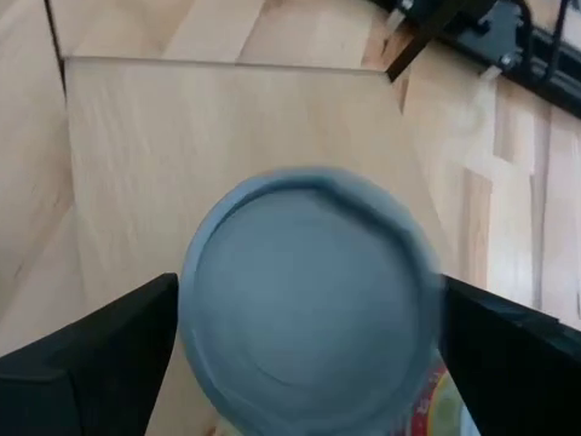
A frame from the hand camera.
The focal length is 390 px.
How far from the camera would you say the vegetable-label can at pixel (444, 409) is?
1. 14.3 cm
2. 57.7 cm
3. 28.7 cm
1. 14.3 cm
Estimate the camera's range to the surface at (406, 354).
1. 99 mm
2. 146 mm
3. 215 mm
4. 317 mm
1. 99 mm
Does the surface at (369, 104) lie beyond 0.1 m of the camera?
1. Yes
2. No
1. Yes
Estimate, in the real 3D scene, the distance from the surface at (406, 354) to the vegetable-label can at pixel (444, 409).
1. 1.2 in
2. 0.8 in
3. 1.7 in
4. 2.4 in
4. 2.4 in
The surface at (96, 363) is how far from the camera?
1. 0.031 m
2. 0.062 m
2. 0.062 m
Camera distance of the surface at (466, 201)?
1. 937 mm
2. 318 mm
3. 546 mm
2. 318 mm
